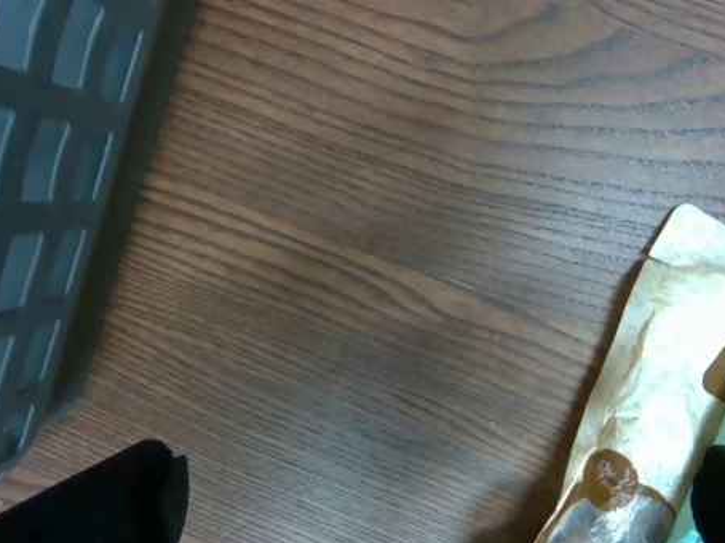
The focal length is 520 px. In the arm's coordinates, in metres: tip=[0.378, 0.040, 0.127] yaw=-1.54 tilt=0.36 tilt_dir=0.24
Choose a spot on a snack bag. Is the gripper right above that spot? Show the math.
Snack bag: at (721, 304)
Spot straight below the gripper: (451, 334)
Offset right in the image ≈ 0.108 m
Offset up in the image ≈ 0.018 m
Image right, in the arm's axes = (cos(yaw), sin(yaw)) = (cos(-1.54), sin(-1.54)) = (0.031, -1.000)
Image up, in the arm's axes = (-sin(yaw), cos(yaw)) = (1.000, 0.031)
Move = offset right * image right + offset up * image up = 0.108 * (0.031, -1.000) + 0.018 * (1.000, 0.031) = (0.021, -0.107) m
Goal = tip + move = (0.378, 0.040) + (0.021, -0.107) = (0.399, -0.067) m
Distance to move = sqrt(0.021^2 + (-0.107)^2) = 0.109 m
Lined up (within 0.02 m)? 0.109 >= 0.02, so no
